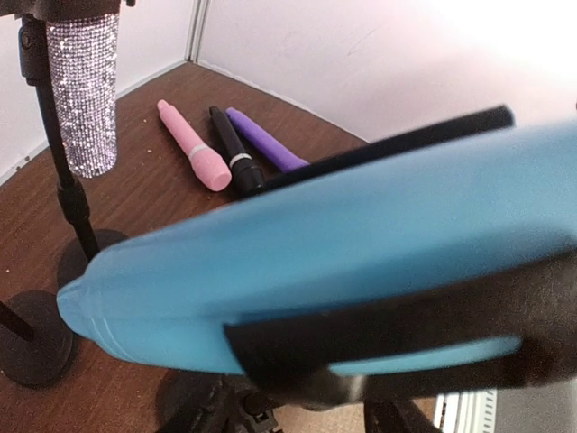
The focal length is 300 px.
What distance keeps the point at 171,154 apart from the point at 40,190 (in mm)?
218

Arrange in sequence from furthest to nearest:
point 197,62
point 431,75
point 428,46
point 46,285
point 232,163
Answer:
point 197,62, point 431,75, point 428,46, point 232,163, point 46,285

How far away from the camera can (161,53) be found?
581 millimetres

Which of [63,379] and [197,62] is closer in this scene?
[63,379]

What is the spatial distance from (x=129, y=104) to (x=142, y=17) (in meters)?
0.185

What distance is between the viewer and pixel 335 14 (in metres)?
0.542

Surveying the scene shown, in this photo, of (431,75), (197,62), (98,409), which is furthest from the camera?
(197,62)

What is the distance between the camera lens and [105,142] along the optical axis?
158mm

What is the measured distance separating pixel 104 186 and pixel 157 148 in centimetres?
11.3

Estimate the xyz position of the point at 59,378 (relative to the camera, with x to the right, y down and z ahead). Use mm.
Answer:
(-239, 153, 215)

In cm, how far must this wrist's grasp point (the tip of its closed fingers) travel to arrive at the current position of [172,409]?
23.6

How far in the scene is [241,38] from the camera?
2.106 ft

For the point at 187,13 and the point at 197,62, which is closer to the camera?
the point at 187,13

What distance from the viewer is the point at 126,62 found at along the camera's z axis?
493 millimetres

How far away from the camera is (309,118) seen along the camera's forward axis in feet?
2.104

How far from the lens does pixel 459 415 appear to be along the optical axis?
0.328 meters

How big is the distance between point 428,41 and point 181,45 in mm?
579

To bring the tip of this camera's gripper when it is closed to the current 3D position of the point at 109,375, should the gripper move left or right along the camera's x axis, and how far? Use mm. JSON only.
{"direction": "left", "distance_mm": 191}

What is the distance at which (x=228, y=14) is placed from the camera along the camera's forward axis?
0.606 metres

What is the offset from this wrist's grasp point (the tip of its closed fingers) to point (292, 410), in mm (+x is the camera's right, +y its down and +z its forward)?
(-5, 145, 192)

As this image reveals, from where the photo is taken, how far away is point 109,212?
1.156ft

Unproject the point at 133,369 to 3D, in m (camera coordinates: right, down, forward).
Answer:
(-0.167, 0.147, 0.258)

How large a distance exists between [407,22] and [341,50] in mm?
162

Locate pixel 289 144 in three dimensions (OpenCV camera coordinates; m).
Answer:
(-0.013, -0.152, 0.558)

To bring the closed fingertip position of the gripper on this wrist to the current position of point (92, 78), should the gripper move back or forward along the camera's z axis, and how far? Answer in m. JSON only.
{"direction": "forward", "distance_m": 0.026}

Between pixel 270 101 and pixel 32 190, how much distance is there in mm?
505
